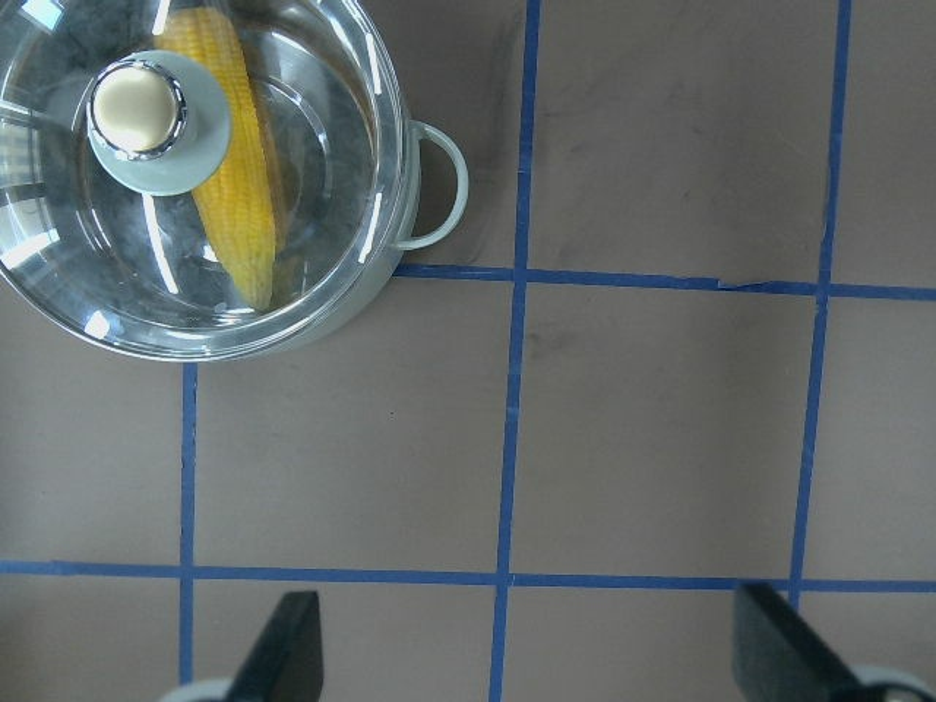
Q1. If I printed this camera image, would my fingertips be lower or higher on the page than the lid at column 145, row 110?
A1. lower

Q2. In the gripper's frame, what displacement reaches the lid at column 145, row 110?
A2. left: 15.7 centimetres, then up: 15.2 centimetres, then forward: 15.4 centimetres

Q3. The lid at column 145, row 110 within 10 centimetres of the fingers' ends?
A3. nope

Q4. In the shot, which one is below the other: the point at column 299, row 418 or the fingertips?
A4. the fingertips

